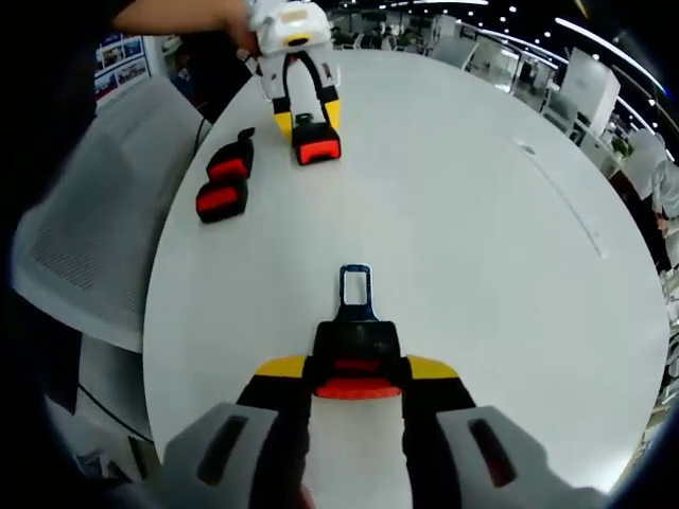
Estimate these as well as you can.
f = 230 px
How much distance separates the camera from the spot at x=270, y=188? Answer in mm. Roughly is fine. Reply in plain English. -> Somewhere near 219 mm.
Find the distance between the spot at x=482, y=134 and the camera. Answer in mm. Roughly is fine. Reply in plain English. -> Maybe 305 mm.
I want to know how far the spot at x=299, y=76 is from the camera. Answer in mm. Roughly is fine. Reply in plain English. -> About 508 mm from the camera.
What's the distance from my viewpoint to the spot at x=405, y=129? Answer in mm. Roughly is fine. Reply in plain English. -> 286 mm.
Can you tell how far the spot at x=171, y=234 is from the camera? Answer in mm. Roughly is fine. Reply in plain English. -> 192 mm from the camera.
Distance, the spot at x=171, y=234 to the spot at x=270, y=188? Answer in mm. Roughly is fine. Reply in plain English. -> About 126 mm apart.
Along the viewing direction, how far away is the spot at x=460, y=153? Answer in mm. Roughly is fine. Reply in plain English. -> The depth is 259 mm.
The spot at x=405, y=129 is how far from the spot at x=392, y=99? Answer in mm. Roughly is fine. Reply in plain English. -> Somewhere around 157 mm.
